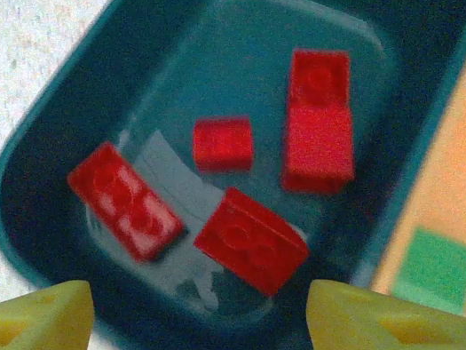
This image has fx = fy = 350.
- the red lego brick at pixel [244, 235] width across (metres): 0.046
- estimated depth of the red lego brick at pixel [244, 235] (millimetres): 165
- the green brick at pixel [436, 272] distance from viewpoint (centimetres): 16.6
